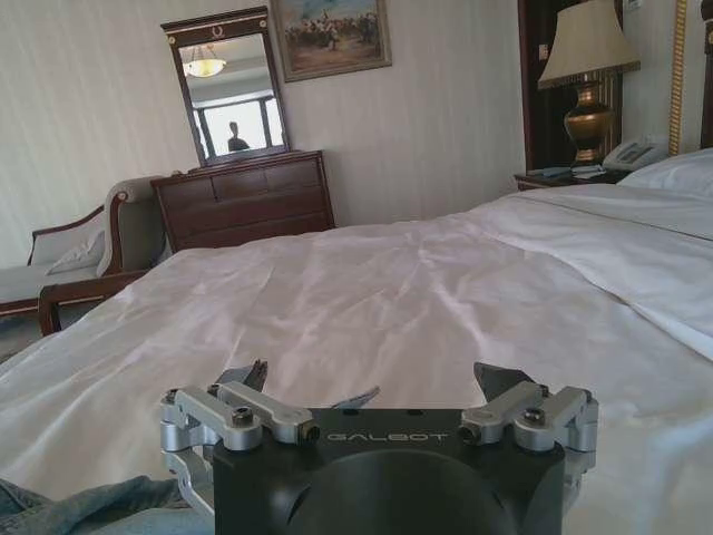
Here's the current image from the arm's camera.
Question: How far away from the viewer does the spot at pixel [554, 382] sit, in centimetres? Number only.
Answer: 48.3

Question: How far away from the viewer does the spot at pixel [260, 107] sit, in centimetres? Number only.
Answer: 323.9

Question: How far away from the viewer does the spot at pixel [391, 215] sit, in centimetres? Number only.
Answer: 354.6

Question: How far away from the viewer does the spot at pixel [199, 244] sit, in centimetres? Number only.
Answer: 303.2

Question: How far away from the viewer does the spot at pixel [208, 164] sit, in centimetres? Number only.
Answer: 331.8

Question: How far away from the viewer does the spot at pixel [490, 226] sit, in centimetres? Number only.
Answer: 122.5

